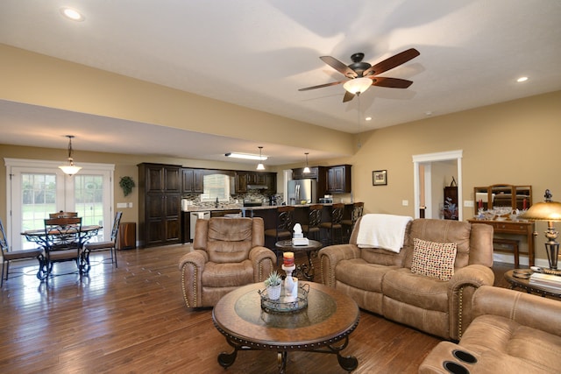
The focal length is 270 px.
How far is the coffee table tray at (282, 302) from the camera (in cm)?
208.6
